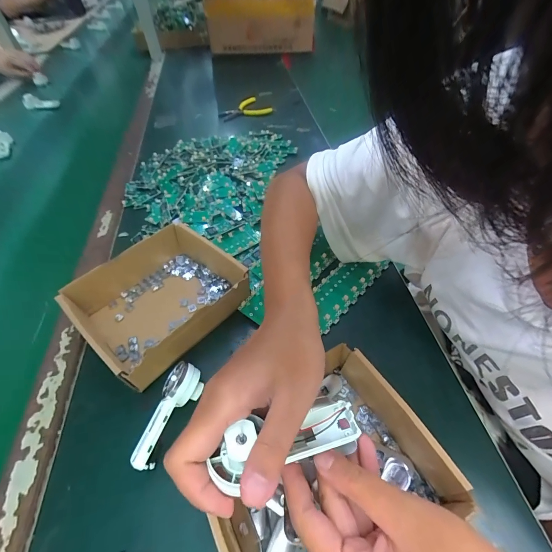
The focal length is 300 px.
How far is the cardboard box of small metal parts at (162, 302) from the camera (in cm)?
34.9
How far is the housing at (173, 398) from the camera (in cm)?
28.0
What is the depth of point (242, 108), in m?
0.730
